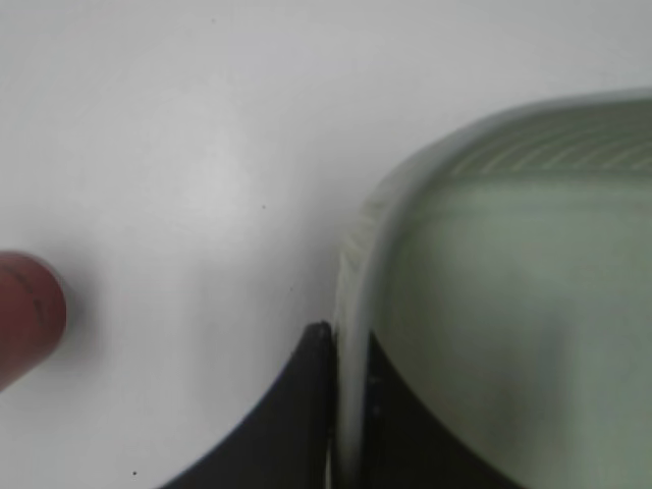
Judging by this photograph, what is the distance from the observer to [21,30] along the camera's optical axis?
243 mm

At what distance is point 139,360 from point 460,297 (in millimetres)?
161

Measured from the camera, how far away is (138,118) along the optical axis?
247 millimetres

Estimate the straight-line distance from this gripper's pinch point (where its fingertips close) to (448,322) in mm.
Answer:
91

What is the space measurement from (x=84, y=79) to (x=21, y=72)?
0.029 metres

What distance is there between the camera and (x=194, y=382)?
254 mm

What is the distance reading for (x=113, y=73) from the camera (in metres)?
0.246

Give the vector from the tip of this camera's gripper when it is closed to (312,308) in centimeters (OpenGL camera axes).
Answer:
(-1.0, -0.7, -13.5)

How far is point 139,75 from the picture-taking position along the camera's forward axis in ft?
0.809

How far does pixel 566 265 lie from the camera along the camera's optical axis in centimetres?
20.6

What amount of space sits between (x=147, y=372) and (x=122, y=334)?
0.023 m

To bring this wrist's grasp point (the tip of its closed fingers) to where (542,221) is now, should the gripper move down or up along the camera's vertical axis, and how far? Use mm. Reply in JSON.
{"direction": "up", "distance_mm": 36}

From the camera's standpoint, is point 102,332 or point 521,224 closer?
point 521,224

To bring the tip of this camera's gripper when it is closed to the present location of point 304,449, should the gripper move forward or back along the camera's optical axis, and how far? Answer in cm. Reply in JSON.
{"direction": "back", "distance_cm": 4.8}

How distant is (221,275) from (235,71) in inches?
4.01

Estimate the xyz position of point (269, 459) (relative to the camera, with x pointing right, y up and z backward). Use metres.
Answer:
(-0.008, -0.031, -0.067)

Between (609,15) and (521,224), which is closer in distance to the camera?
(521,224)

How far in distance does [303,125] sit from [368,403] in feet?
0.615

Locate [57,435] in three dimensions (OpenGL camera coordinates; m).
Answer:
(-0.135, -0.102, -0.251)

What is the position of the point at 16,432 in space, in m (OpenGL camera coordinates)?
(-0.155, -0.100, -0.250)

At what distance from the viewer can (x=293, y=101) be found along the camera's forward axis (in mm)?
251

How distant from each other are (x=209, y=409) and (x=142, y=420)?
1.32 inches

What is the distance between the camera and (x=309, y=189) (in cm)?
25.3

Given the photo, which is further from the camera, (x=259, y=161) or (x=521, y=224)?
(x=259, y=161)

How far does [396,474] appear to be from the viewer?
0.064 meters
